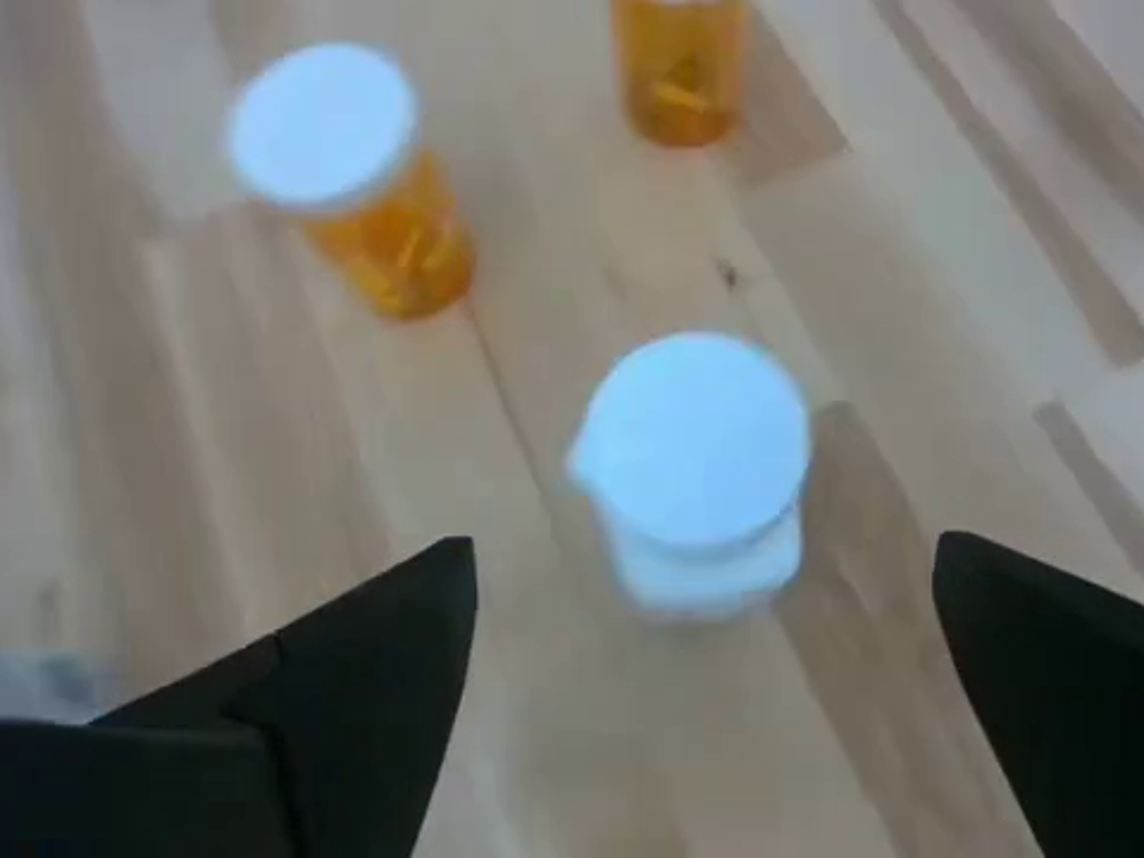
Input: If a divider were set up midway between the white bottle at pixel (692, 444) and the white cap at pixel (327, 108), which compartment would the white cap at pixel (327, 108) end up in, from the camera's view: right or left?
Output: left
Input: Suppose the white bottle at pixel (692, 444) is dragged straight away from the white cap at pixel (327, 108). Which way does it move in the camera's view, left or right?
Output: right
